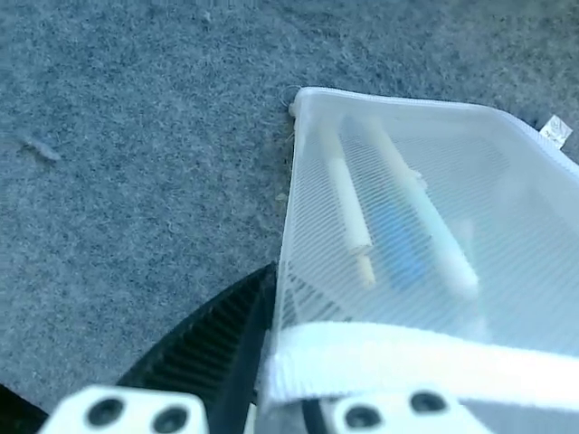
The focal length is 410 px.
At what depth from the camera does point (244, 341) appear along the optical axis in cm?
10.4

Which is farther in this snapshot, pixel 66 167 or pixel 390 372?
pixel 66 167

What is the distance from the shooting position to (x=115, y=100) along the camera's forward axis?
0.27 metres

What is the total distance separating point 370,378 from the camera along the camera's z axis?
0.09m

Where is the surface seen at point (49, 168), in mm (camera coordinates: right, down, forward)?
(-156, -30, 272)

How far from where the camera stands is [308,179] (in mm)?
233

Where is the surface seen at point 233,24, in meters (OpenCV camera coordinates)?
(-0.034, -0.122, 0.265)

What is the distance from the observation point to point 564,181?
0.24 meters

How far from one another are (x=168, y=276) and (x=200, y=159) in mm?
82

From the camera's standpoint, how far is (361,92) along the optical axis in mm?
266

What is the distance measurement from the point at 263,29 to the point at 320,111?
65 mm

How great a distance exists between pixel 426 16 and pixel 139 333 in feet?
0.93

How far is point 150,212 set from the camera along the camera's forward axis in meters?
0.28

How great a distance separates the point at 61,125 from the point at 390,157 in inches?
8.37

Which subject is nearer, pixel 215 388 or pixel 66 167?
pixel 215 388

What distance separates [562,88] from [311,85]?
6.50 inches

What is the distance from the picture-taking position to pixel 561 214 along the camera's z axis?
0.796 ft

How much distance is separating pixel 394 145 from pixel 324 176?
2.13 inches

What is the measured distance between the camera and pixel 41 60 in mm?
265

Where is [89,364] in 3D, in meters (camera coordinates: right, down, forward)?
(-0.136, 0.104, 0.284)
